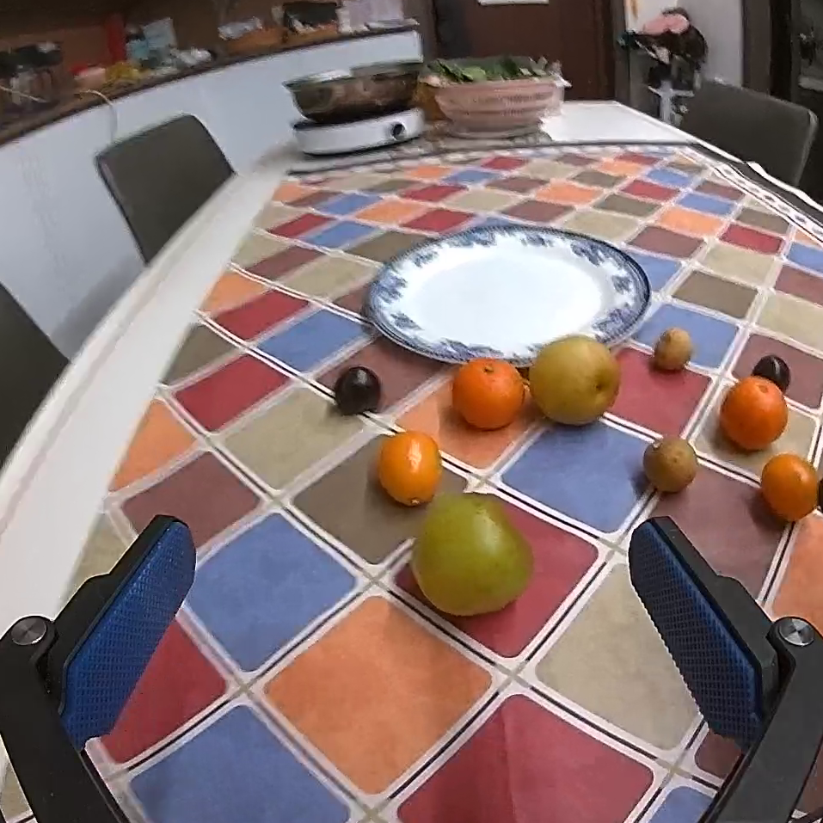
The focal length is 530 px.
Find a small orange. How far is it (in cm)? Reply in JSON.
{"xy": [487, 389], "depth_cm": 27.6}
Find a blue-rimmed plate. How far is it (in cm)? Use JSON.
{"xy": [501, 292], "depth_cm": 40.8}
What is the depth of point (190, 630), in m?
0.20
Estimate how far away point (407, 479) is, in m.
0.24
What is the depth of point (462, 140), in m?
0.88
